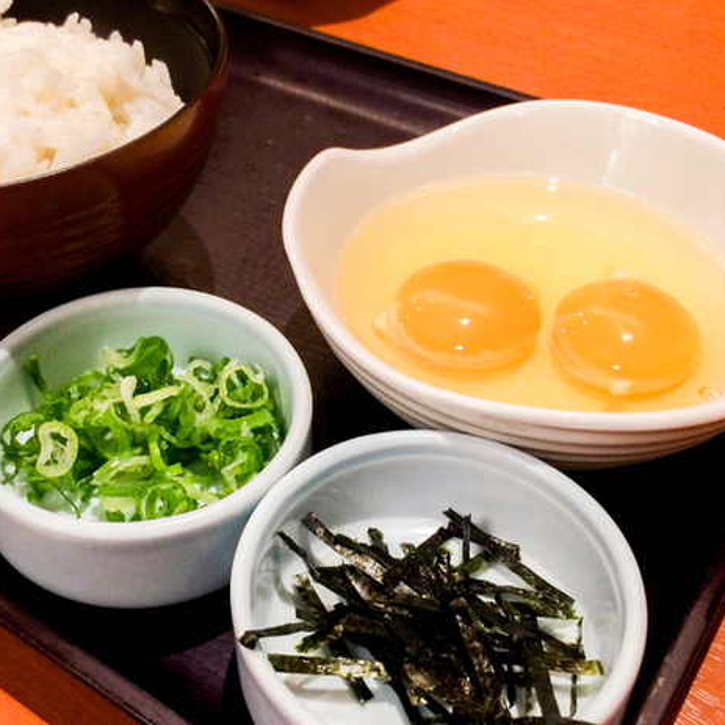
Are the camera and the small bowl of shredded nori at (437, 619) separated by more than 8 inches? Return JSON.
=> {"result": true}
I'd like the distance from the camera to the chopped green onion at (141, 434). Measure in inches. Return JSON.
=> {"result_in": 13.0}
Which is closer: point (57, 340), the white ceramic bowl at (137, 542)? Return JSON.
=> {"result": "white ceramic bowl at (137, 542)"}
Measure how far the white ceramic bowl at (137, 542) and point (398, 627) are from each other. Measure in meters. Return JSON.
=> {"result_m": 0.059}
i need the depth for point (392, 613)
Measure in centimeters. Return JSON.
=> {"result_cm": 29.2}
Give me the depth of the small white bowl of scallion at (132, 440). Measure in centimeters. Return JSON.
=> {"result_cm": 33.1}
